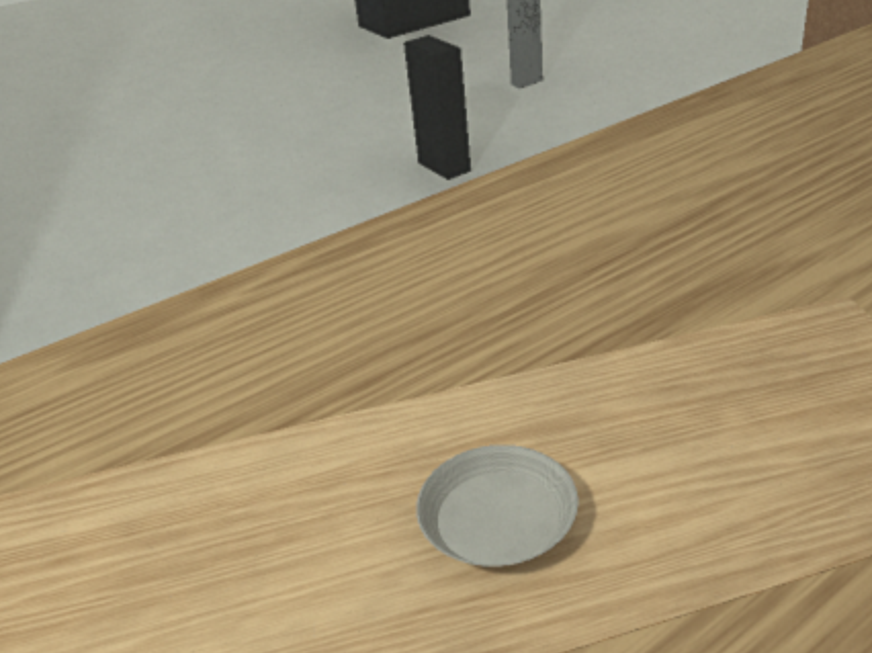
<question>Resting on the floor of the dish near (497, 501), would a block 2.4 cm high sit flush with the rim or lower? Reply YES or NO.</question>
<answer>NO.</answer>
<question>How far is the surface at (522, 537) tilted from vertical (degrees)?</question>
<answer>90 deg.</answer>
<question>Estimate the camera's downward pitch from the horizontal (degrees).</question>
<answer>35 deg.</answer>
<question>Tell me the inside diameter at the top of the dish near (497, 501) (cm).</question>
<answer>9.2 cm.</answer>
